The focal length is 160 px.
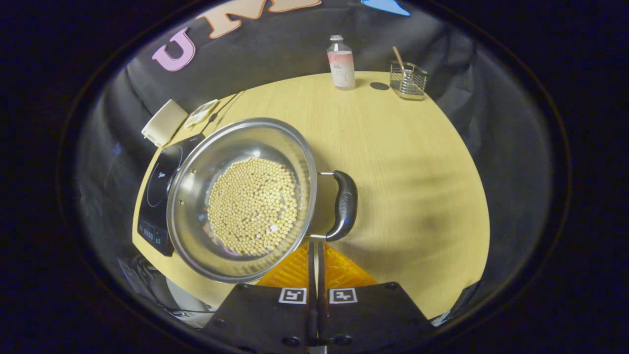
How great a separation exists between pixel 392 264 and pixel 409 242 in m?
0.043

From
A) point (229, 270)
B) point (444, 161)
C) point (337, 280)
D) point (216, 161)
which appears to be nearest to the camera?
point (337, 280)

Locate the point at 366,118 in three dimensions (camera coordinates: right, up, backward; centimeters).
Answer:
(11.0, 15.2, -30.2)

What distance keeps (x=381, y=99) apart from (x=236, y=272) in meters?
0.492

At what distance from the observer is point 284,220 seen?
22.7 centimetres

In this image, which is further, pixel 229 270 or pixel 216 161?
pixel 216 161

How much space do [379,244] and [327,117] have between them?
0.973 feet

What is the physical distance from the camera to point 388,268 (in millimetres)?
171

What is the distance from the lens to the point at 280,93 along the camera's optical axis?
1.375 ft

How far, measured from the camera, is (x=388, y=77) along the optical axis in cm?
38.2

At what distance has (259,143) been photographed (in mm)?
260

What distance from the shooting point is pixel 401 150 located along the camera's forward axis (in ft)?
0.825

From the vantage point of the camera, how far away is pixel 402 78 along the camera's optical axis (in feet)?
0.855

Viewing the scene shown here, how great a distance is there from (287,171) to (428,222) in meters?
0.246

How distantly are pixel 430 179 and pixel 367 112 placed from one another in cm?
21.2

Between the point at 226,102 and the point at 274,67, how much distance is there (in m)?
0.245

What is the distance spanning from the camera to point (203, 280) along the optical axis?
0.193 metres

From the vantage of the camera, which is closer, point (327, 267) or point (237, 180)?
point (327, 267)

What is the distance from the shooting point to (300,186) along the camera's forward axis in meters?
0.231

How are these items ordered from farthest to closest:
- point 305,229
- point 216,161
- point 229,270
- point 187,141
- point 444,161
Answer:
point 187,141 → point 216,161 → point 444,161 → point 229,270 → point 305,229

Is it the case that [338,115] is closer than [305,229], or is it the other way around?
[305,229]

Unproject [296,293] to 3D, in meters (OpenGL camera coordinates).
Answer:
(-0.009, -0.065, -0.061)

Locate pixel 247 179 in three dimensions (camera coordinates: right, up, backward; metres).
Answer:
(-0.123, 0.004, -0.269)
